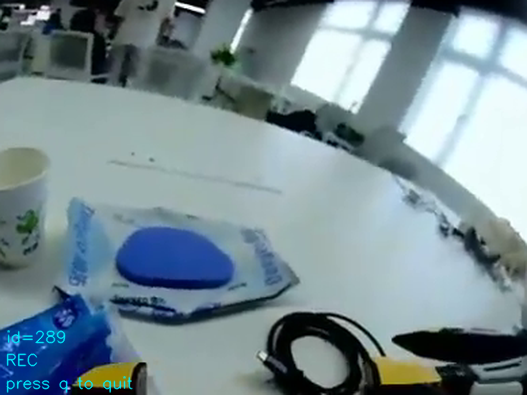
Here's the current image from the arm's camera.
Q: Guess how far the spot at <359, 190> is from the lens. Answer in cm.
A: 78.3 cm
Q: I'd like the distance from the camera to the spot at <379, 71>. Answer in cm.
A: 290.9 cm
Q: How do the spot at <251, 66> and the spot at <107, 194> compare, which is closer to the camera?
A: the spot at <107, 194>
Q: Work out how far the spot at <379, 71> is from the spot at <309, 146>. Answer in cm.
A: 256.3 cm
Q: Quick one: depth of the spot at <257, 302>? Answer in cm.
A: 25.9 cm
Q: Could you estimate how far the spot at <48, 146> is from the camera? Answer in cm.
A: 35.2 cm
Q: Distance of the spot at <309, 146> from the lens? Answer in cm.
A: 102.9 cm
